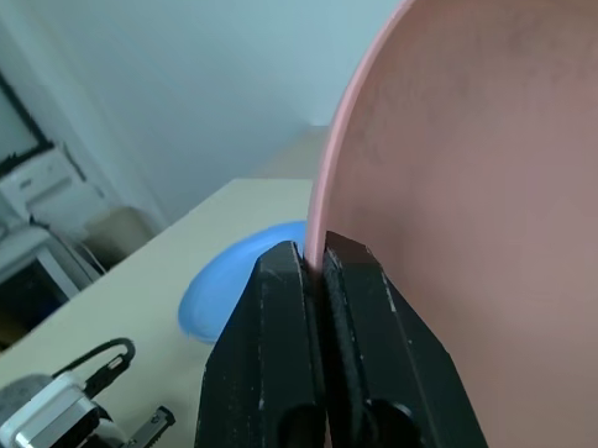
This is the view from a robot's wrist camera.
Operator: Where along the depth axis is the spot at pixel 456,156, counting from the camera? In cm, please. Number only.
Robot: 13.5
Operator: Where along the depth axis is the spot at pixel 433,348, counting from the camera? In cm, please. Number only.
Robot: 6.7
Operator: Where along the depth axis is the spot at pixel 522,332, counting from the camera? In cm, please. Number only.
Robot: 14.1
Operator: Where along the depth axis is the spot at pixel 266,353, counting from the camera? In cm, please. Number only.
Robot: 6.4
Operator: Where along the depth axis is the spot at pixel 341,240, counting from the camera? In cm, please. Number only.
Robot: 8.7
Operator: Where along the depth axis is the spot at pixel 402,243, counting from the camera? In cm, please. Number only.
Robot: 12.1
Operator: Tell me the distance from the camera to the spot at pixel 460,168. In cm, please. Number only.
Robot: 13.5
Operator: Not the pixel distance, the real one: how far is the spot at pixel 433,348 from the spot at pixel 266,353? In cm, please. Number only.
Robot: 2.3
